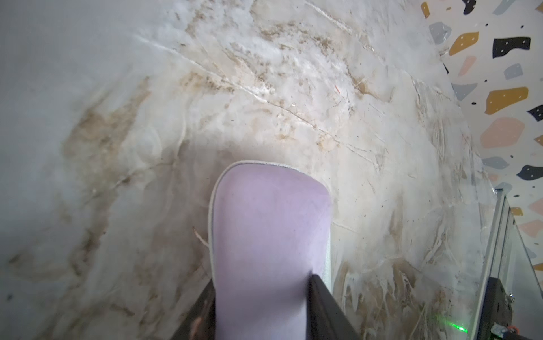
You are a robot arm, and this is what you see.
Q: What's the left-right and up-down distance between where the gripper is pointing and the lilac sleeve at pixel (270, 224)?
A: 0.1 cm right, then 3.3 cm up
